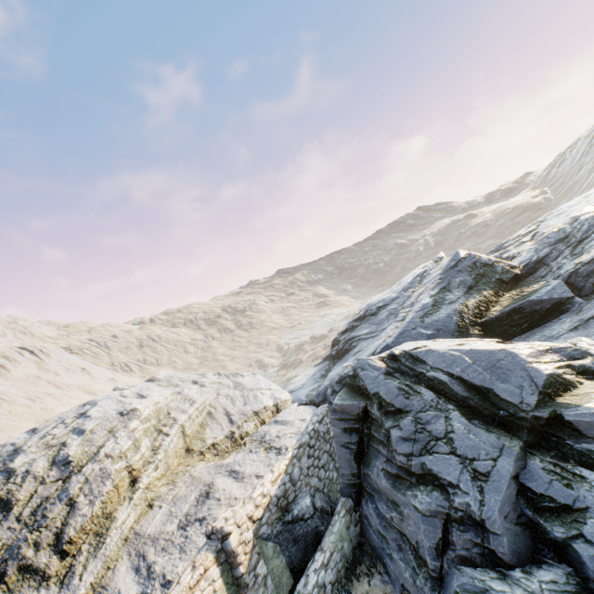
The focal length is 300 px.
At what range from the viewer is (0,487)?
10.5m

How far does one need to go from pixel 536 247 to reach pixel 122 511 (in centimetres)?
2039

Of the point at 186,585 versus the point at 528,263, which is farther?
the point at 528,263

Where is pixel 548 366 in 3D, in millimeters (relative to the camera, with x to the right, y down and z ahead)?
(6013, 1656, 7113)

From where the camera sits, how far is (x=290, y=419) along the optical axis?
42.1 ft

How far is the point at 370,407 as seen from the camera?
8383 millimetres

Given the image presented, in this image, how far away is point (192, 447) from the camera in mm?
12641

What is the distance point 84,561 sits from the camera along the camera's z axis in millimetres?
7969

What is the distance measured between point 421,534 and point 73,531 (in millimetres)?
9640

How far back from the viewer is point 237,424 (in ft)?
44.8

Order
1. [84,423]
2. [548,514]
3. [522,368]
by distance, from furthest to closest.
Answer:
[84,423]
[522,368]
[548,514]

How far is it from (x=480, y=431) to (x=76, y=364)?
256ft

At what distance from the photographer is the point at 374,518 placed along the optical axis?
8219 mm

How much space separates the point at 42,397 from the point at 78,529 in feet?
150

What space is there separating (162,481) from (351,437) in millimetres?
7119

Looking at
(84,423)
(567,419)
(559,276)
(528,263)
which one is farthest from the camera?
(528,263)

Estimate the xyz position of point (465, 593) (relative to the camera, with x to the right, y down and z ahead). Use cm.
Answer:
(302, 532, 533)

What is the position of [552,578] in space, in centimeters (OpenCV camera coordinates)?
(423, 466, 491)

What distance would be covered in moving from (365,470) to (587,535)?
4795mm

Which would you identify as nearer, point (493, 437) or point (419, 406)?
point (493, 437)

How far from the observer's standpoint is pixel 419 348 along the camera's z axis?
8945 millimetres

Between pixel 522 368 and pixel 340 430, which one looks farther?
pixel 340 430

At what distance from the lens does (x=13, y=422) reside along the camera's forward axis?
34.9m
